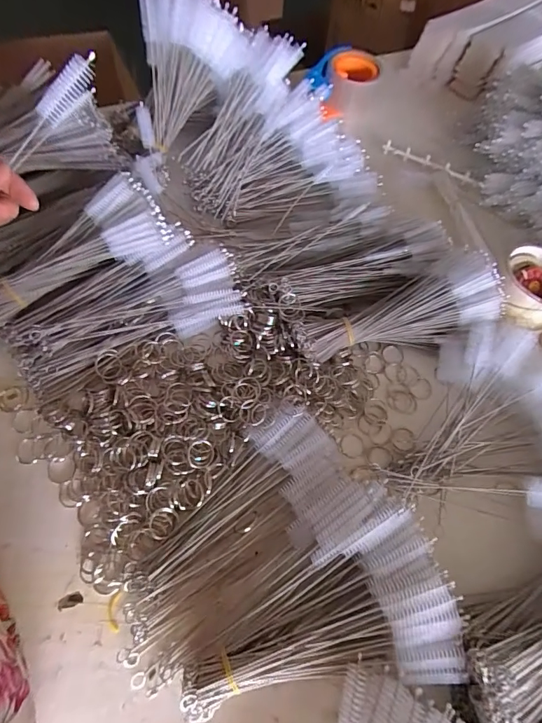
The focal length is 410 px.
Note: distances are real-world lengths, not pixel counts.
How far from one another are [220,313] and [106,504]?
208mm

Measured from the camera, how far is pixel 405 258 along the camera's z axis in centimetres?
45.3

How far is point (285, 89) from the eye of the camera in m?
0.538

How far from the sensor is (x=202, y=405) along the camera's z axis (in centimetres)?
39.1

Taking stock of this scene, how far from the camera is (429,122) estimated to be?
0.662 meters

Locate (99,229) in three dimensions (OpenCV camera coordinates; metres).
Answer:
(-0.174, -0.133, 0.415)

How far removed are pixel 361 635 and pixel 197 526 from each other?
0.482 ft

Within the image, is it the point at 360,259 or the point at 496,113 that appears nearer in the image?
the point at 360,259

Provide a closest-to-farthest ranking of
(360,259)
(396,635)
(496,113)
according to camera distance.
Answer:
(396,635) → (360,259) → (496,113)

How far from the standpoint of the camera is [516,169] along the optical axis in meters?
0.558

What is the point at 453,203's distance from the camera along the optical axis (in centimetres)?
56.4

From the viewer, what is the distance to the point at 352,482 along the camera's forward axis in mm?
345

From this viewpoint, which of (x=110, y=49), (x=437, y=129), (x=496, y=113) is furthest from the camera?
(x=110, y=49)

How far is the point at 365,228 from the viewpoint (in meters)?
0.489

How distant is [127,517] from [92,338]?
0.587ft

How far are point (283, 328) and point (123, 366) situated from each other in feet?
0.550

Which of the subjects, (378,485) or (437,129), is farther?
(437,129)

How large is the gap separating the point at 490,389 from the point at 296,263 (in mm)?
245

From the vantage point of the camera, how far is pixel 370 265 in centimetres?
45.6

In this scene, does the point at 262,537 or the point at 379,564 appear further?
the point at 262,537

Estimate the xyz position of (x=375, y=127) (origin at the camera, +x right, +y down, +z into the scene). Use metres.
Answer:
(0.173, -0.386, 0.677)

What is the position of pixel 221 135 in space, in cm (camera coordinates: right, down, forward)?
(-6.4, -29.1, 52.8)

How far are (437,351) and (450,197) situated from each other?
9.72 inches
